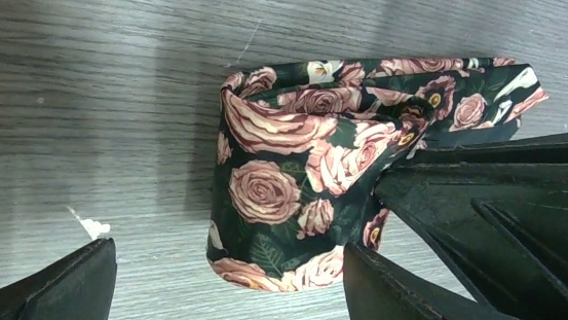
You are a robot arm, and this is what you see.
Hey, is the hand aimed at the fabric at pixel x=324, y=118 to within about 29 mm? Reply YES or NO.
NO
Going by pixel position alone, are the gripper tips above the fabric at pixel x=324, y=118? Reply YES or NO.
NO.
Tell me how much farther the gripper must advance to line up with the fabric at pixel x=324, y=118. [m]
It's 0.015 m.
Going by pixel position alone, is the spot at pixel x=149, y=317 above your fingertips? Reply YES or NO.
NO.
